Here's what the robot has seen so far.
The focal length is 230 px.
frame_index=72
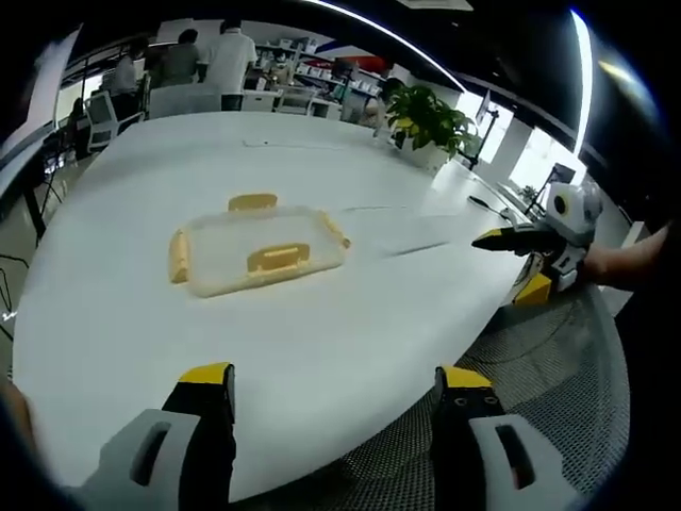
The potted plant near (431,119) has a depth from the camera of 63 cm.
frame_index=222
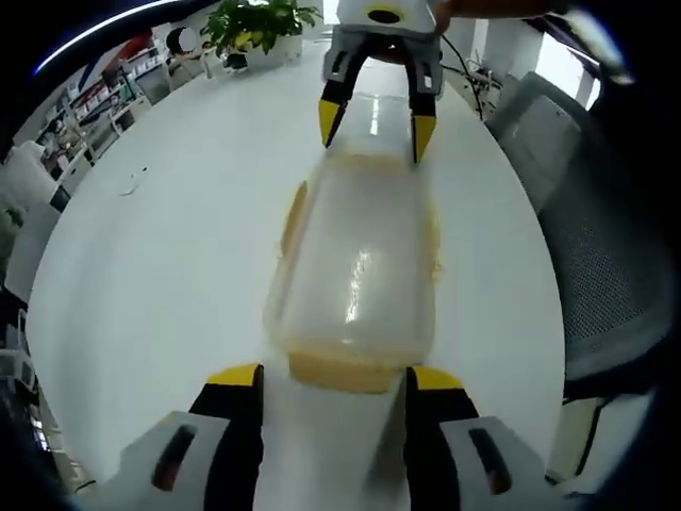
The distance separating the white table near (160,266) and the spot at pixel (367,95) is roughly 41 cm.
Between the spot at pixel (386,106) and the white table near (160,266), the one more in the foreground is the white table near (160,266).
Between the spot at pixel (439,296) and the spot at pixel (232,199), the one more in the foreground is the spot at pixel (439,296).
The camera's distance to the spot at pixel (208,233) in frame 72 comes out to 23 cm.
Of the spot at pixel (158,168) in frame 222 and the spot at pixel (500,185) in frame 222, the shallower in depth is the spot at pixel (500,185) in frame 222.
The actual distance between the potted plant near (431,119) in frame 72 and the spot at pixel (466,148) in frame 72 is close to 20 cm.
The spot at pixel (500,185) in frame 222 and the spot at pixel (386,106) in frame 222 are 21 cm apart.
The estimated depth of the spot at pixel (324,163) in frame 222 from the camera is 22 cm.
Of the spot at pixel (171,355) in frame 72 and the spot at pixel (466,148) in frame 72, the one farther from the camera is the spot at pixel (466,148) in frame 72.
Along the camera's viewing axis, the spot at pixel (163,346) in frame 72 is 13 cm out.
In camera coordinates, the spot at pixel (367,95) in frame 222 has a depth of 32 cm.
